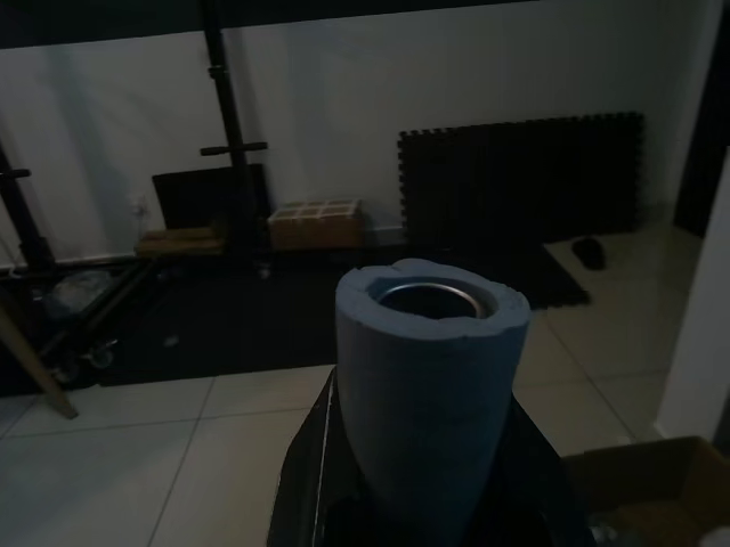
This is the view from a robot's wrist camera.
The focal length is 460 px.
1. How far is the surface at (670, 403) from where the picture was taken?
Approx. 87.2 centimetres
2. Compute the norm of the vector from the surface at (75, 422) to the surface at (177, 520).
Approx. 44.4 centimetres
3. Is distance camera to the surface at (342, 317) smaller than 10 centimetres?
Yes
